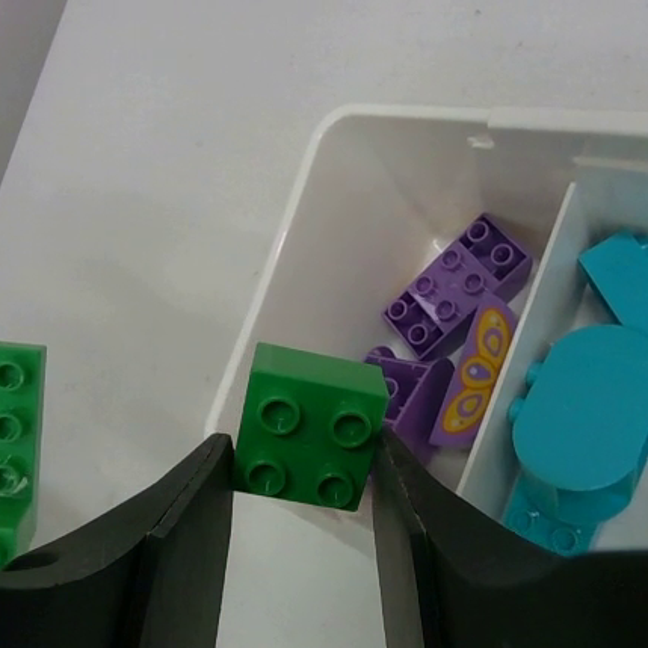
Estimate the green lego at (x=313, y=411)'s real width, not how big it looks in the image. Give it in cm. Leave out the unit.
3.0
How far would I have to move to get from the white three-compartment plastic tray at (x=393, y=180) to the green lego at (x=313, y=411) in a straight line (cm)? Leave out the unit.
15.0
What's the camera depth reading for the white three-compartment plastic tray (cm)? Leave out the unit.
24.9
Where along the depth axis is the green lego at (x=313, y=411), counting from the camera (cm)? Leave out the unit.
13.1
